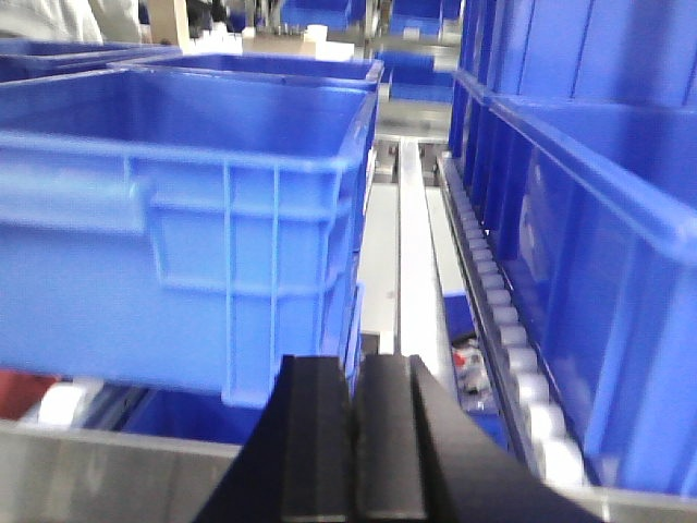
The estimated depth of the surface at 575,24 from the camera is 61.3 cm.
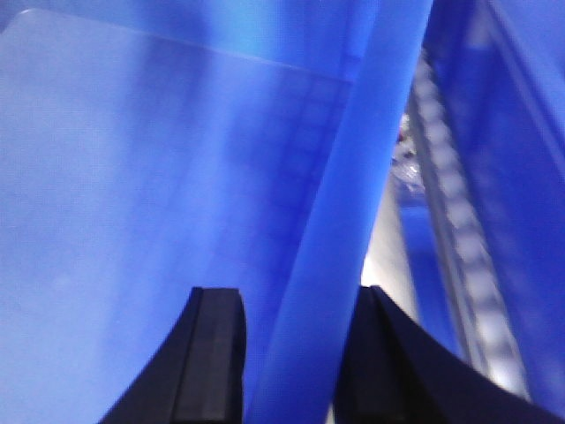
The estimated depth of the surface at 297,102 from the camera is 31.9 cm.
